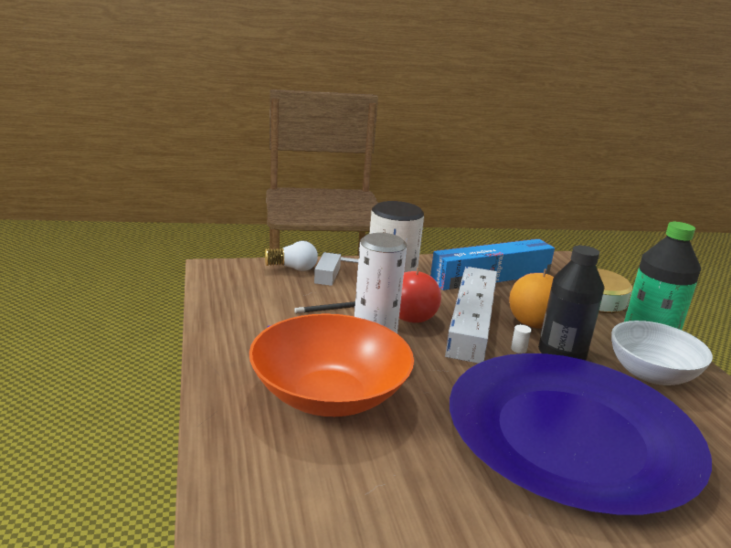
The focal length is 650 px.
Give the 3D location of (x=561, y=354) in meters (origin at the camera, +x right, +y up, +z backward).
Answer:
(0.234, -0.096, -0.779)

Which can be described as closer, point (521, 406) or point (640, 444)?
point (640, 444)

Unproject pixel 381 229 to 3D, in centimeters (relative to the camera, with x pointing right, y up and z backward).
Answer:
(2.2, 6.1, -90.0)

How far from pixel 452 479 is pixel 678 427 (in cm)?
24.9

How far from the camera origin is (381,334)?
730 mm

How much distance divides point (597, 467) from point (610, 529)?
7.3 centimetres

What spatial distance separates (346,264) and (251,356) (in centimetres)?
36.9

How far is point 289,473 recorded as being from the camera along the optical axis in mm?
577

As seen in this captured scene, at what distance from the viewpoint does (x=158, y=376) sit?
2194 millimetres

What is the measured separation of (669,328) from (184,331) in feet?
1.940

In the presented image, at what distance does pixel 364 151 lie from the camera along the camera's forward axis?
2.647 meters

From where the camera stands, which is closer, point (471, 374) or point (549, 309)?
point (471, 374)

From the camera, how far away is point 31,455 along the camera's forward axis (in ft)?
5.938

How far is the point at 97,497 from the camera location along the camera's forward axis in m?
1.689

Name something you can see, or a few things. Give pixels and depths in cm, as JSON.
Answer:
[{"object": "box", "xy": [492, 259], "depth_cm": 95.8}, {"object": "plate", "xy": [580, 434], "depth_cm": 65.3}, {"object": "block", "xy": [327, 268], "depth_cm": 92.6}, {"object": "can", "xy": [380, 279], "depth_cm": 73.1}]

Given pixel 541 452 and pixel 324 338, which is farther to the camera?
pixel 324 338

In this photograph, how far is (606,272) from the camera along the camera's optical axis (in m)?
0.957

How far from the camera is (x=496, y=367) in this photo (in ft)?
2.404
